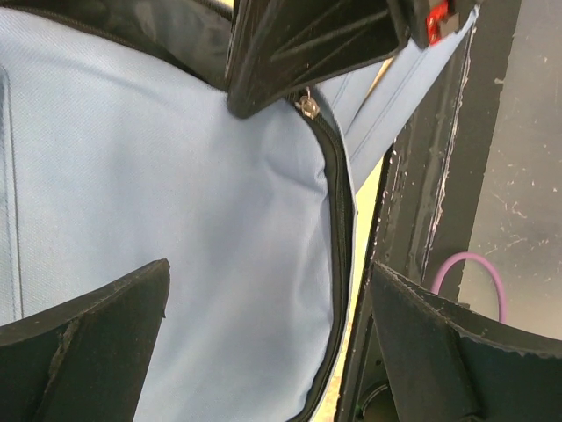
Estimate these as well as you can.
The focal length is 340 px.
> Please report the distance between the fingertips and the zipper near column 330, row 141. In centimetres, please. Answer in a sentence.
It's 8.5 cm.
